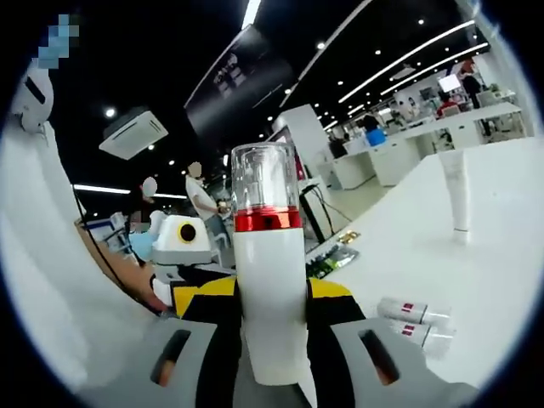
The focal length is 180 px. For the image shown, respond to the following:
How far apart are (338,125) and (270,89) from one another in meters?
5.278

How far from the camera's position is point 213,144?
2.746 feet

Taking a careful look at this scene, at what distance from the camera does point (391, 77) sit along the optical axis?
12.107 feet

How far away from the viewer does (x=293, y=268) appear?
8.8cm

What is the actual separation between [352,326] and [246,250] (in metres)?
0.062

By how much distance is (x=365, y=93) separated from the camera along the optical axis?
458.3 centimetres

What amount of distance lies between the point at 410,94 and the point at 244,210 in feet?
20.517

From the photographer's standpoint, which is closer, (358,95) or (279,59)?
(279,59)

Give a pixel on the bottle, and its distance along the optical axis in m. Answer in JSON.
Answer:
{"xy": [267, 247], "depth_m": 0.086}

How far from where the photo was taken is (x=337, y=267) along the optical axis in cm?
40.1

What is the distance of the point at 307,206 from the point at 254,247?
0.789 m

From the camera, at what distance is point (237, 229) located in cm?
9.3

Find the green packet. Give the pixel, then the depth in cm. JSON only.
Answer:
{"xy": [336, 257], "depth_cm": 44.6}

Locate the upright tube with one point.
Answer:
(459, 191)

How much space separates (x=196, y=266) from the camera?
202mm

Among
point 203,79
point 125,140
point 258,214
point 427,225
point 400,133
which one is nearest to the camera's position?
point 258,214

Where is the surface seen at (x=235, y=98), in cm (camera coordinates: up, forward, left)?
(42.7, 65.1, 16.2)

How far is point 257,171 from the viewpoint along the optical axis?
0.302ft

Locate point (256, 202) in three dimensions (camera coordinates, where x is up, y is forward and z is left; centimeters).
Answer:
(-0.1, 9.0, 0.9)

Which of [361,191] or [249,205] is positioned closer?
[249,205]
